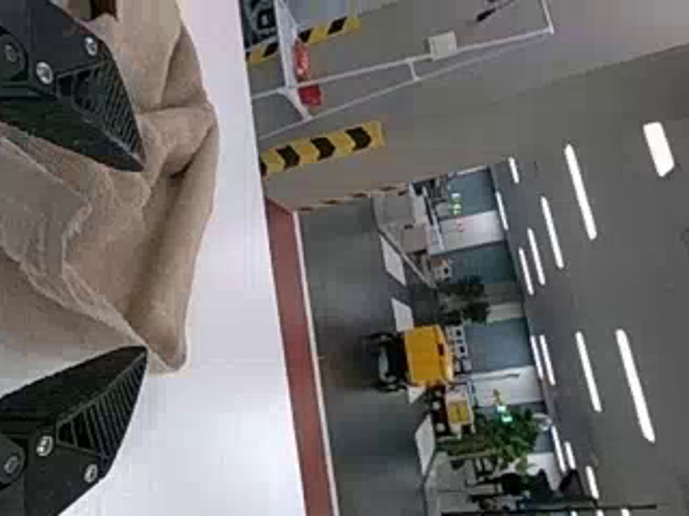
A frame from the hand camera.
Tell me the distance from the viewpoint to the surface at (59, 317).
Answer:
0.26m.
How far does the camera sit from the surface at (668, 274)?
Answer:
About 4.13m.
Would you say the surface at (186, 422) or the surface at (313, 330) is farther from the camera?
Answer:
Farther: the surface at (313, 330)
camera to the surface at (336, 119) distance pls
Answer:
Around 2.33m.
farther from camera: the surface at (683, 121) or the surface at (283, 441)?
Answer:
It would be the surface at (683, 121).
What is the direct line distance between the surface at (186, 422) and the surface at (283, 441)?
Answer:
I get 0.18m.
